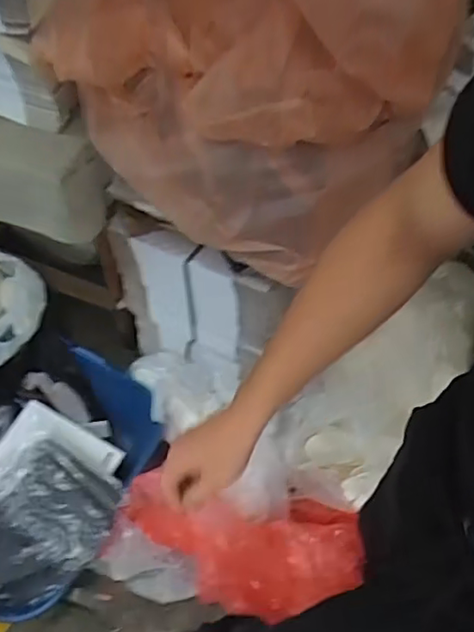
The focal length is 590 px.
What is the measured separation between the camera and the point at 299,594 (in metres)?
1.177

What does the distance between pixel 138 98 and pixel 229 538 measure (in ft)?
2.727

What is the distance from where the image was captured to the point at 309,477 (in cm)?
131.5

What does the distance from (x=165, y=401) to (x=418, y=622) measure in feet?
2.813

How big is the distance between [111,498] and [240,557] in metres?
0.305

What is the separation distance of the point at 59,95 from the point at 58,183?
146 millimetres

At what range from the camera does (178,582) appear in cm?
129.8

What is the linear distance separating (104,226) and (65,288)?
1.134 ft

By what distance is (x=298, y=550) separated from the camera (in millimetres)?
1198

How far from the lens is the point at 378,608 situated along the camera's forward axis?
0.595 meters

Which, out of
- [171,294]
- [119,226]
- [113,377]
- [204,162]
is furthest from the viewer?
[113,377]

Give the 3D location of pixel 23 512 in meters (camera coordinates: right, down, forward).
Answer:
(-0.438, 0.402, 1.165)

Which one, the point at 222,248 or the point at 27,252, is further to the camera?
the point at 27,252

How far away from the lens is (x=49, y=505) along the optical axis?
1.180 meters

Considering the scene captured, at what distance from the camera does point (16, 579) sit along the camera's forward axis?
3.754ft

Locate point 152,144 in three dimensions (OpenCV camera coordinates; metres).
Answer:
(-0.137, -0.270, 1.021)

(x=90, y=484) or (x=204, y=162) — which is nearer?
(x=204, y=162)

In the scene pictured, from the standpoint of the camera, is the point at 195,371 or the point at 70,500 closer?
the point at 70,500

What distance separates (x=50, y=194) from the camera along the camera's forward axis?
3.693 feet

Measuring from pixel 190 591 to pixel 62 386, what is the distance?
23.79 inches

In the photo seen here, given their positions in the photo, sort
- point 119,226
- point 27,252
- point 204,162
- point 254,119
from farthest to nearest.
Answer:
point 27,252 → point 119,226 → point 204,162 → point 254,119

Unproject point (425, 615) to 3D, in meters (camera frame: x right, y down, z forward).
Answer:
(0.187, 0.295, 0.549)

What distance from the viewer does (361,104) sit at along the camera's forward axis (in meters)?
0.929
